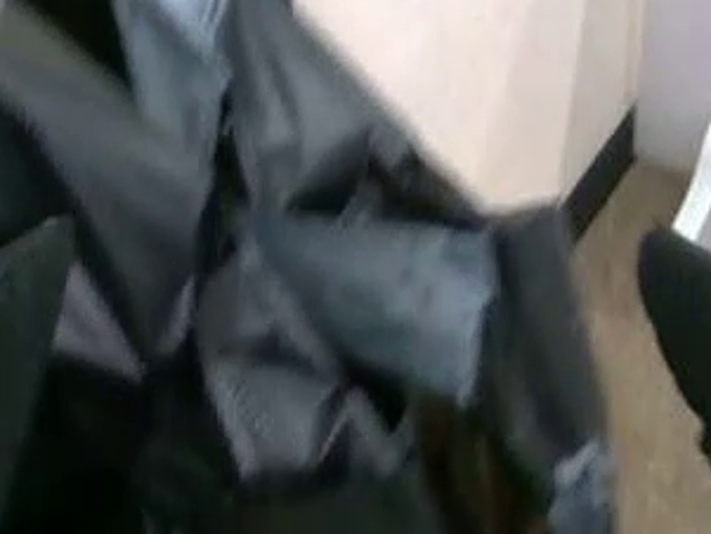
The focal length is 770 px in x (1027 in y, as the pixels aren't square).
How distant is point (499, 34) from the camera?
60.7 centimetres

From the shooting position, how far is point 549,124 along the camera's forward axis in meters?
0.710

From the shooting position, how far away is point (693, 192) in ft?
2.578

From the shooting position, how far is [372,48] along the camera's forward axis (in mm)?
497

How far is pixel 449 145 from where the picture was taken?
601 mm

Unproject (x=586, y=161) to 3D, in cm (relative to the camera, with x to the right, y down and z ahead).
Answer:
(23.7, -8.1, 79.9)

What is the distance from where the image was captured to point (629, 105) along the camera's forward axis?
84.2 centimetres

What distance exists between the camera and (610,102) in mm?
802

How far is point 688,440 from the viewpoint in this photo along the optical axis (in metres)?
0.693

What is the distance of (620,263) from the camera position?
0.823 m
